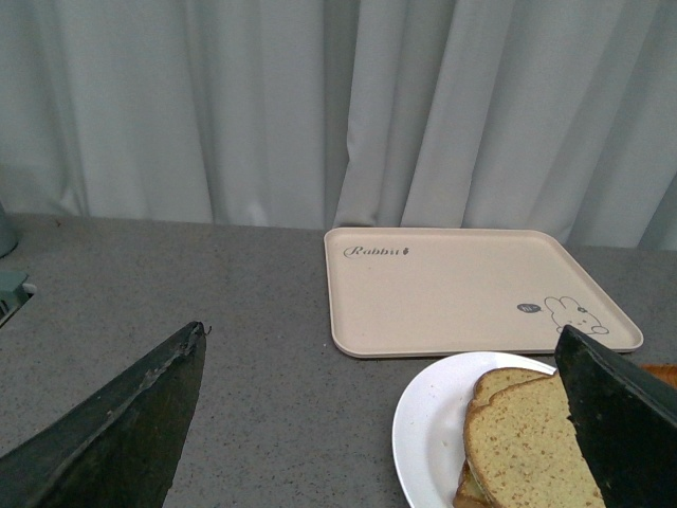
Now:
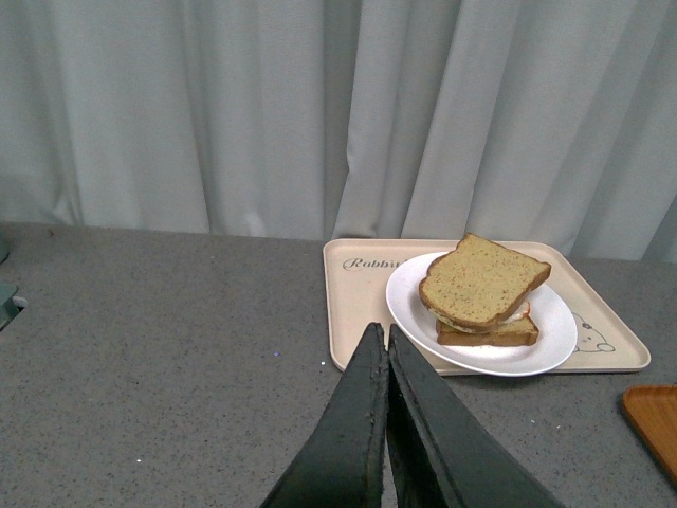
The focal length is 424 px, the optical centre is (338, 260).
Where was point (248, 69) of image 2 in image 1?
[249, 60]
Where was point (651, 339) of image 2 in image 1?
[644, 322]
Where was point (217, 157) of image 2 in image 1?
[220, 147]
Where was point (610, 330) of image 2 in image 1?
[605, 314]
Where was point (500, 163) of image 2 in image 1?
[497, 152]
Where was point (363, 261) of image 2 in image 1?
[363, 249]
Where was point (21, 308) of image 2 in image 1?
[31, 294]
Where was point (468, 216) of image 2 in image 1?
[466, 205]
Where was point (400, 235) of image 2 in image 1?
[399, 224]
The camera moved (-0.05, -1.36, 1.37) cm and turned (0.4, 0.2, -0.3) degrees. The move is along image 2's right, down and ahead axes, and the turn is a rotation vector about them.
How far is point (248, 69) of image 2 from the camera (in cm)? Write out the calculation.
Same point in image 1: (249, 60)
Lens distortion: small
Corrected for the turn = (249, 60) rotated by (-0.4, -0.2, 0.3) degrees = (249, 63)
Disparity in y = 63 - 69 = -6 px, too small to triangulate
Estimated depth ~ 53.6 cm
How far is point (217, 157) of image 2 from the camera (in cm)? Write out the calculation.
Same point in image 1: (220, 147)
Lens distortion: small
Corrected for the turn = (220, 147) rotated by (-0.4, -0.2, 0.3) degrees = (219, 149)
Disparity in y = 149 - 157 = -8 px, too small to triangulate
Estimated depth ~ 60.2 cm
